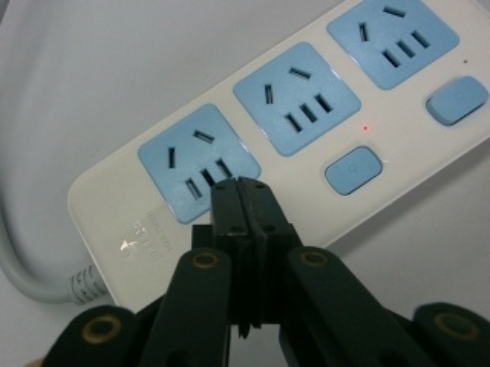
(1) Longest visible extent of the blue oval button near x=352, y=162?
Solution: 0.018 metres
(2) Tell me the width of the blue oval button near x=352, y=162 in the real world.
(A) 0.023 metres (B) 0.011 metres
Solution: B
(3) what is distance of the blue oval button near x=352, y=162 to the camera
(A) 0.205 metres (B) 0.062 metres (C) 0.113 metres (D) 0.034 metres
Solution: C
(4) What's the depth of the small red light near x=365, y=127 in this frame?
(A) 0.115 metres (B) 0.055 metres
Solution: A
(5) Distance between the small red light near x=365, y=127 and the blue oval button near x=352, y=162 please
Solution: 0.014 metres
